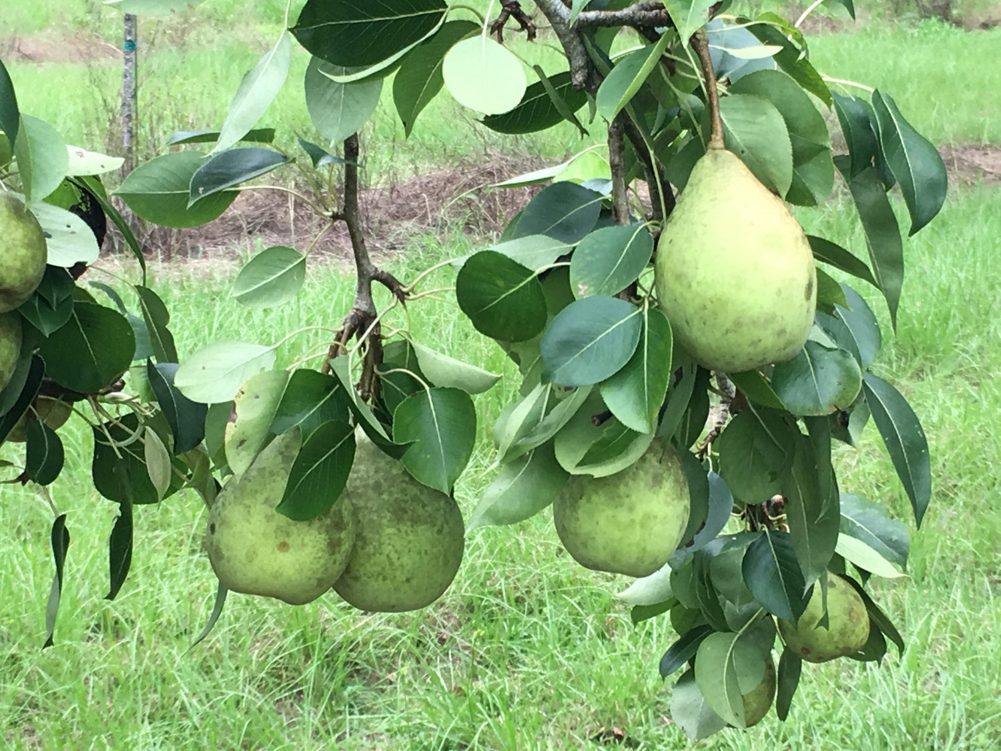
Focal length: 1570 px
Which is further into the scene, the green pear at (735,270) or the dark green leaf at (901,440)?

dark green leaf

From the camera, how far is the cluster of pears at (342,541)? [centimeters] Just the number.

75.8

